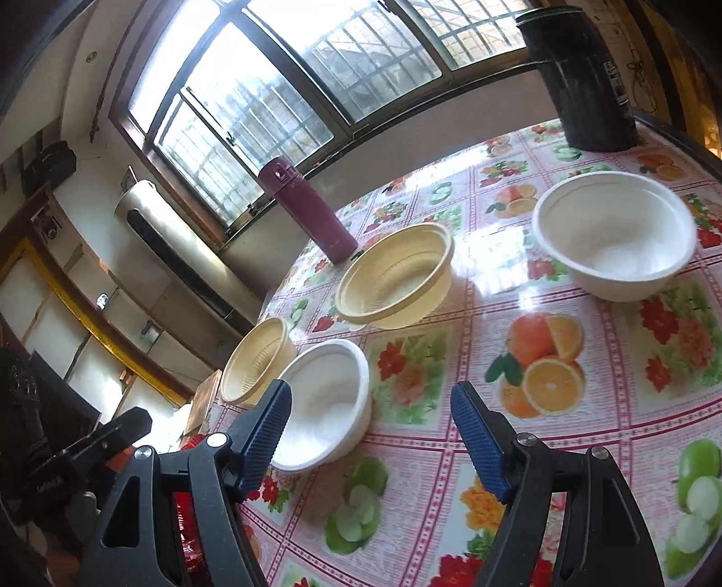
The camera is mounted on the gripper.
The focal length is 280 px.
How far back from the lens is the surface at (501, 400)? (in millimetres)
173 mm
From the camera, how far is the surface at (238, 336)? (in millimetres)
1975 mm
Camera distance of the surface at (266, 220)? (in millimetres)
1634 mm
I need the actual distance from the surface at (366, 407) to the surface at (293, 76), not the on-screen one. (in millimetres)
1572 mm
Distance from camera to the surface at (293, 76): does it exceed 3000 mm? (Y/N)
N
